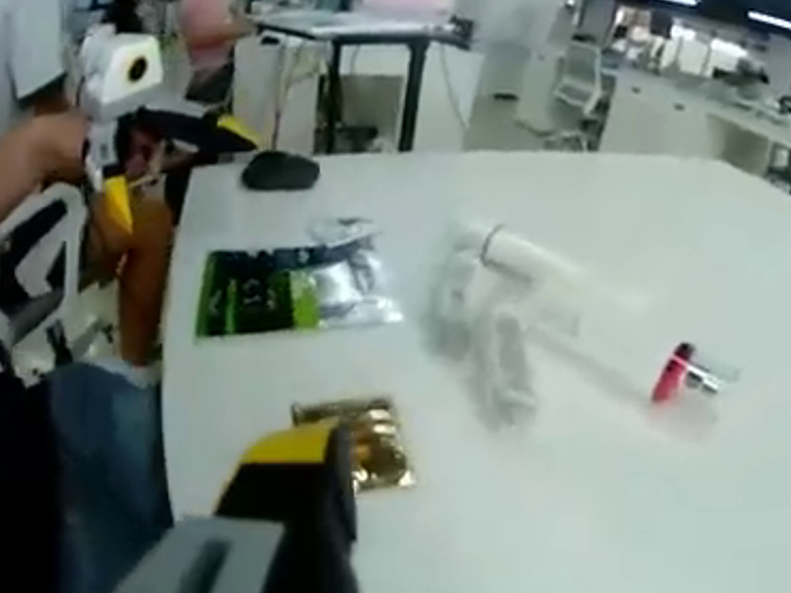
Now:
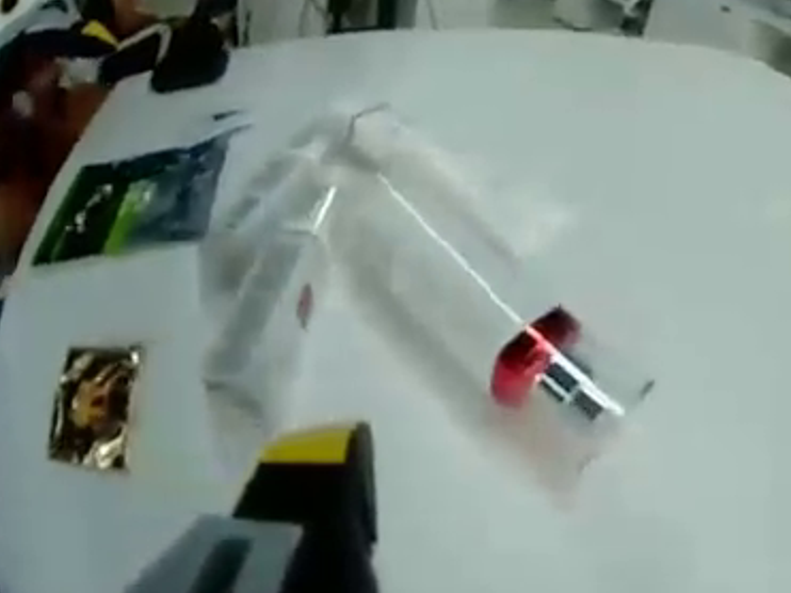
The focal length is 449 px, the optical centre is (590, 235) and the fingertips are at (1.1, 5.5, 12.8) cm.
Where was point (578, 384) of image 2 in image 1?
[703, 379]
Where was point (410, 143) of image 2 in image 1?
[535, 252]
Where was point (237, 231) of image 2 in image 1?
[454, 314]
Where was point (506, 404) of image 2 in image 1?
[663, 400]
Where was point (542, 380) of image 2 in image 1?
[684, 381]
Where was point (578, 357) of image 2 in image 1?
[699, 364]
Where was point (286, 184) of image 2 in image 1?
[475, 281]
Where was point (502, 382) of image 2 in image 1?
[661, 389]
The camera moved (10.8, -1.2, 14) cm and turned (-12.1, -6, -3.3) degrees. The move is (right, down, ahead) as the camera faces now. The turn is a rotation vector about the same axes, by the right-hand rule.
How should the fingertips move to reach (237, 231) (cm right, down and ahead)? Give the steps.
In image 1: (454, 314)
Lens distortion: too large to triangulate
Estimated depth ≈ 16.1 cm
Right of the camera ≈ -16.4 cm
Down from the camera ≈ -0.2 cm
From the fingertips = (right, down, depth) − fingertips = (-16.4, -0.2, 16.1) − (1.1, 5.5, 12.8) = (-17.5, -5.7, 3.3) cm
Would the fingertips close on that exact spot? no
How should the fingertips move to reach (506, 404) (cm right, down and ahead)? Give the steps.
In image 1: (663, 400)
Lens distortion: small
Corrected for the turn = (663, 400) rotated by (12.1, 6, 3.3) degrees = (700, 306)
Shift in x = 700 − 506 = 194 px
Pixels from centre = 700 − 590 = 110 px
Depth = (focal length × move right − pixels from centre × move ahead) / shift = (449 × 10.8 − 110 × 14) / 194 = (4849.2 − 1540) / 194 = 3309.2 / 194 = 17.1 cm
Right of the camera ≈ -3.4 cm
Down from the camera ≈ 6.9 cm
From the fingertips = (right, down, depth) − fingertips = (-3.4, 6.9, 17.1) − (1.1, 5.5, 12.8) = (-4.5, 1.4, 4.3) cm
Would the fingertips close on that exact spot? no
